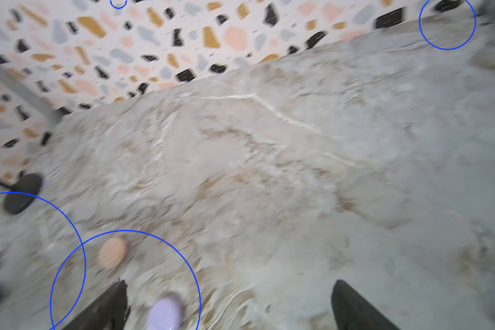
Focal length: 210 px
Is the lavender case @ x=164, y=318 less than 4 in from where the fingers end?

no

